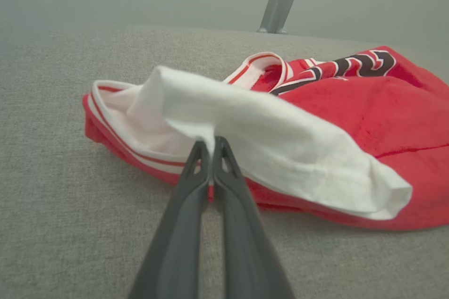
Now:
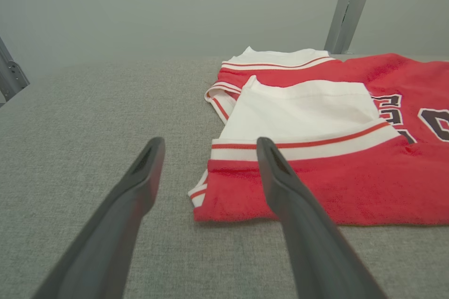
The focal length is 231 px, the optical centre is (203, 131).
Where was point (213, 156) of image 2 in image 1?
moved
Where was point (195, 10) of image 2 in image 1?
out of view
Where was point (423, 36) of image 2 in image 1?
[345, 22]
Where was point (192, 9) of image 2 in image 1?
out of view
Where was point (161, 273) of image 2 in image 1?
out of view
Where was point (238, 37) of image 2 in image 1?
[171, 5]
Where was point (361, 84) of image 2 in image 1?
moved
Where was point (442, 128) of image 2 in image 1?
hidden
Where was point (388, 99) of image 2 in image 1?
hidden
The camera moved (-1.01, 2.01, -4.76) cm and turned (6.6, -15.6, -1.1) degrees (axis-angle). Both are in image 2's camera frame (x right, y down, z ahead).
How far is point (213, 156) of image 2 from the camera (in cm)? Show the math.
Same point in image 1: it moved, so can't triangulate
Estimated depth ≈ 17.9 cm
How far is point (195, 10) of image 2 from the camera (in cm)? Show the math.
Same point in image 1: out of view, so can't triangulate
Estimated depth ≈ 61.8 cm
